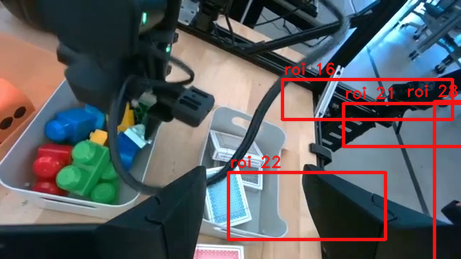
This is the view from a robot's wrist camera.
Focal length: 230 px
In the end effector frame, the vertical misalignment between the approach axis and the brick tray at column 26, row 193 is 3.2 inches down.
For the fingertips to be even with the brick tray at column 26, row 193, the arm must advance 3.9 inches.
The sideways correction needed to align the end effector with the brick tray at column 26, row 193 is 8.5 inches left.
